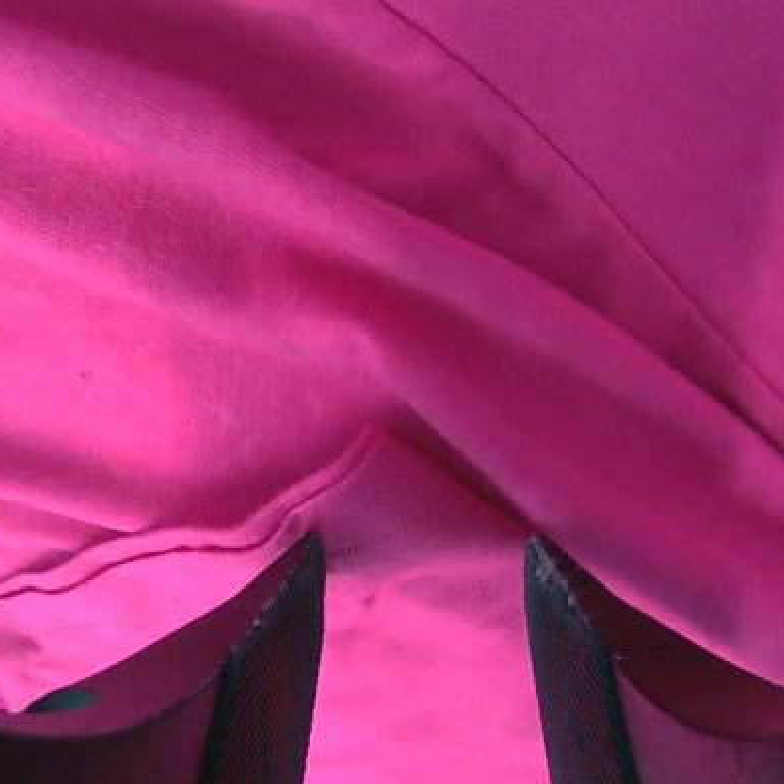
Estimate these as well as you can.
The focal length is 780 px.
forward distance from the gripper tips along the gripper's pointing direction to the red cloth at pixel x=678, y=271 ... 1.4 centimeters.
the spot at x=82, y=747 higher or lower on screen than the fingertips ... Lower.
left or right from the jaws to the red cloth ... Right.
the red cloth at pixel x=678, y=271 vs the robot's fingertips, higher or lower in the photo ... Higher.
